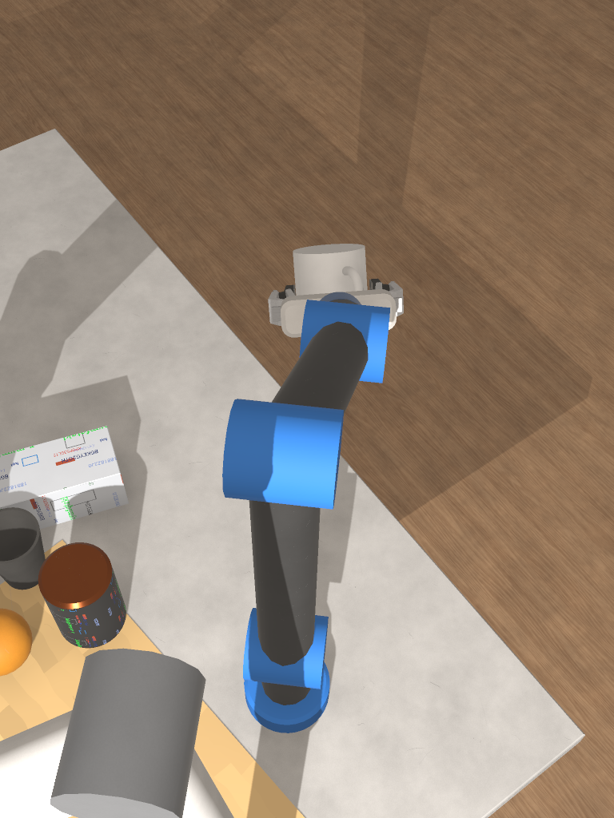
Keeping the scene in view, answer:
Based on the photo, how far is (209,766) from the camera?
972mm

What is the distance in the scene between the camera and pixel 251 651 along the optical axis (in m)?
0.888

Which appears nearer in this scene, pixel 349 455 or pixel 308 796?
pixel 308 796

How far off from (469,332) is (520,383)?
0.584 feet

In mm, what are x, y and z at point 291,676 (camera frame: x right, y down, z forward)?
(-14, 247, 891)

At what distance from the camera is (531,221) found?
97.56 inches

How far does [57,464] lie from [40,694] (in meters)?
0.252

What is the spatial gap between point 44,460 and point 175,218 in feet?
4.834

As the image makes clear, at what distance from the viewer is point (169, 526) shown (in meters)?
1.132

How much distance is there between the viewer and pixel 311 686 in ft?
2.952

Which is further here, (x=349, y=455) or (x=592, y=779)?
(x=349, y=455)

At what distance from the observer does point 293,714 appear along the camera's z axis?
970 mm

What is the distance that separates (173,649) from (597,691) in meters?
1.021

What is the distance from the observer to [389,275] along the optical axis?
2363mm

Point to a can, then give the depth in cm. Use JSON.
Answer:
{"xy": [82, 594], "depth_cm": 96.0}

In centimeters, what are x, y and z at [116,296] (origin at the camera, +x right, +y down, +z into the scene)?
(-26.4, -15.6, 134.0)

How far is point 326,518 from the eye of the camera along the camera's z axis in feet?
3.743
